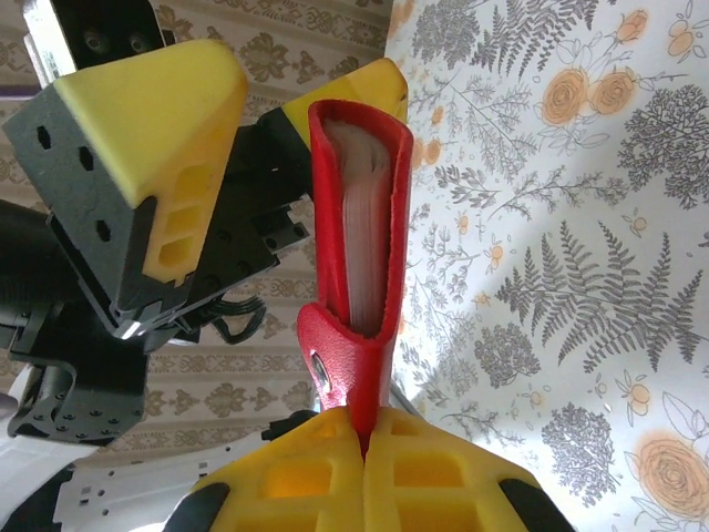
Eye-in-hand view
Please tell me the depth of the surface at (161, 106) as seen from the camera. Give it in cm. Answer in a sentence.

From the lens, the surface at (161, 106) is about 9.6 centimeters away.

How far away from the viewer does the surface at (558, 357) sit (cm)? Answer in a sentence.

The distance from the camera to the surface at (558, 357) is 30.5 centimeters.

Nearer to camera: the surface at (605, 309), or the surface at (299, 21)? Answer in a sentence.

When the surface at (605, 309) and the surface at (299, 21) are compared by distance to the camera, the closer is the surface at (605, 309).

